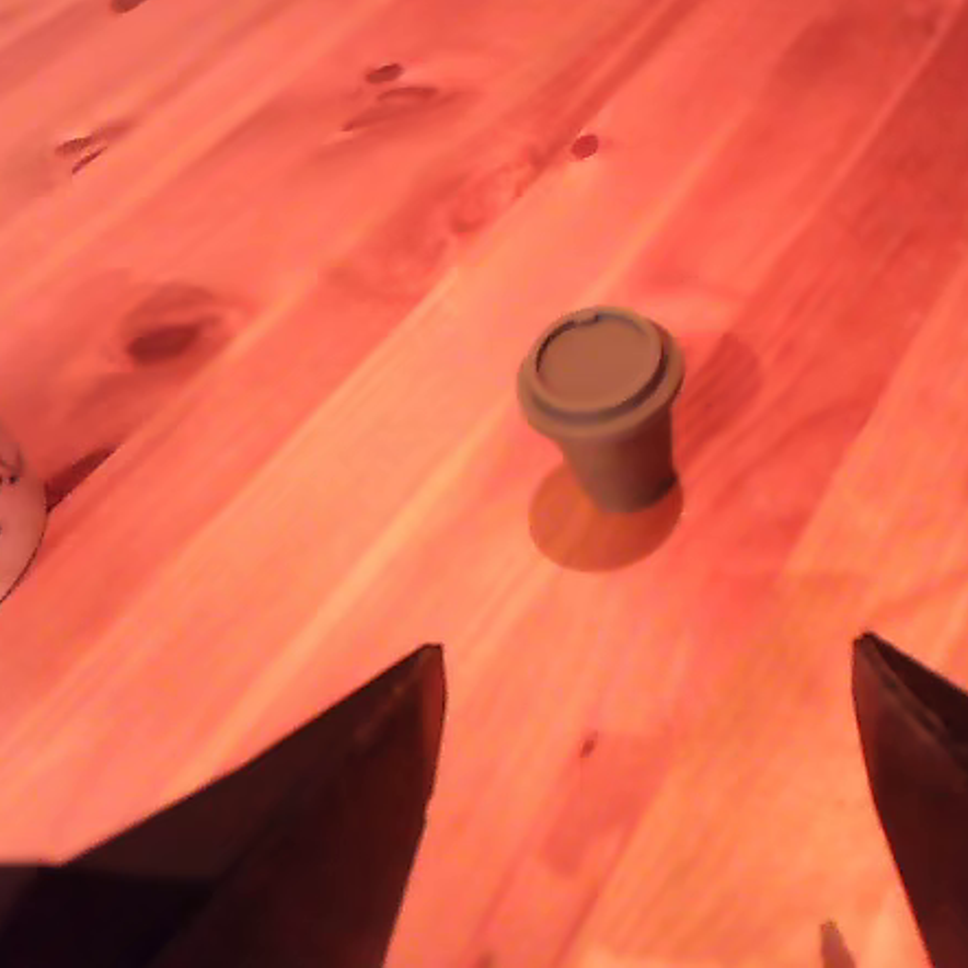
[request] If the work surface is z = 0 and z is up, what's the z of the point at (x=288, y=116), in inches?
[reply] 0.0
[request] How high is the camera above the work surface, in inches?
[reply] 7.3
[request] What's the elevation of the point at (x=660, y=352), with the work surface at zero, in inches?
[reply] 1.6
